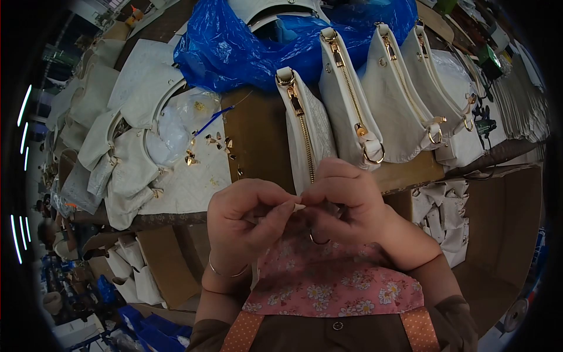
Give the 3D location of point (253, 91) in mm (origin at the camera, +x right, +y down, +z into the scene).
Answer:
(-66, -193, 361)

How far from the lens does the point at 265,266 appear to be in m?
0.390

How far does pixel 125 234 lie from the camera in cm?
71.2

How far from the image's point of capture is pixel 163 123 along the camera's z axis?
1.249ft

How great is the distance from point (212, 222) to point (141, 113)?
457mm

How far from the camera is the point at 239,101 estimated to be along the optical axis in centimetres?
37.0

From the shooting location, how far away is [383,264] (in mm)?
265

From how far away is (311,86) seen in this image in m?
0.306

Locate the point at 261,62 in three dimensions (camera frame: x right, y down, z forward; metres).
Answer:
(-0.039, -0.203, 0.265)

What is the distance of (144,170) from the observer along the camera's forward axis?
35.1 centimetres

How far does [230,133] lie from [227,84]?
110 millimetres

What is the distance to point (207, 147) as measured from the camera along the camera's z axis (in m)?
0.387

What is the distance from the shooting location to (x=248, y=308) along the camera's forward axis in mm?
183

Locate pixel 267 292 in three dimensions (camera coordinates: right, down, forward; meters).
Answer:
(-0.023, 0.158, 0.215)
